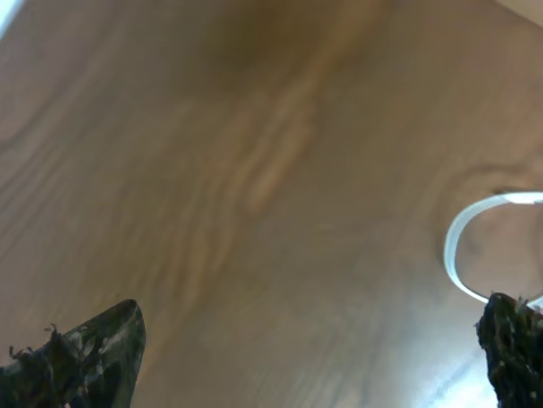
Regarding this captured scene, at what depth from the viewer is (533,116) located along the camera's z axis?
287mm

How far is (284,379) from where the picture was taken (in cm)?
33.2

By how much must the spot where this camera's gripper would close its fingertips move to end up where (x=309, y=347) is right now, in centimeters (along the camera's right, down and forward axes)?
(2.6, 9.4, 23.3)

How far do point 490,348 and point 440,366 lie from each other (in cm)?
24.3

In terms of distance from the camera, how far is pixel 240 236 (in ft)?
1.141

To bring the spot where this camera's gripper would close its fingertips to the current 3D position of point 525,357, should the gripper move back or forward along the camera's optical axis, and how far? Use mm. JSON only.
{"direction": "back", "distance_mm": 17}

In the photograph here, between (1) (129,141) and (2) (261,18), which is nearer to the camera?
(2) (261,18)

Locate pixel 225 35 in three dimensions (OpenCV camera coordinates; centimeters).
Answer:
(-4.3, -16.3, 36.0)

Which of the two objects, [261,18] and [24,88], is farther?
[24,88]

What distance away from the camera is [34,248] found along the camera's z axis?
0.404 meters

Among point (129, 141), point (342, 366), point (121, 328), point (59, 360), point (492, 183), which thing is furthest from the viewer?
point (129, 141)

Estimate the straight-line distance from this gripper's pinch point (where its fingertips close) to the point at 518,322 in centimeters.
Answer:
5.1

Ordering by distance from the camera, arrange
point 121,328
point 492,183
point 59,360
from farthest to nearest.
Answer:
point 492,183 → point 121,328 → point 59,360

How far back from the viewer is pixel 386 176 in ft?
1.038

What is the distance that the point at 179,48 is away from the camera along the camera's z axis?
37.2 centimetres

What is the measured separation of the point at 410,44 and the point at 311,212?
0.173 meters

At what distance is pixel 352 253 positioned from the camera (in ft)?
1.054

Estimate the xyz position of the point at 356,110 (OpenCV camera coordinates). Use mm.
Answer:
(78, -84, 325)

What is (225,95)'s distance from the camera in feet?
1.173

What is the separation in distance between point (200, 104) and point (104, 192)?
13.2cm

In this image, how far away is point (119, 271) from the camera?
378 mm

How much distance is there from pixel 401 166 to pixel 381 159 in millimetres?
18

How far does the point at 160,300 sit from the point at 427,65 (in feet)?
1.083

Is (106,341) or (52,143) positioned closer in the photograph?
(106,341)

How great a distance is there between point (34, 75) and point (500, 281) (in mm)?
503

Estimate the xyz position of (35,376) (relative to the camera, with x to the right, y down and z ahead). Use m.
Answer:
(-0.040, 0.030, 0.067)

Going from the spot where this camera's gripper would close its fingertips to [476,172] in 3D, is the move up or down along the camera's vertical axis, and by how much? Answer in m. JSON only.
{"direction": "up", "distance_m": 0.061}
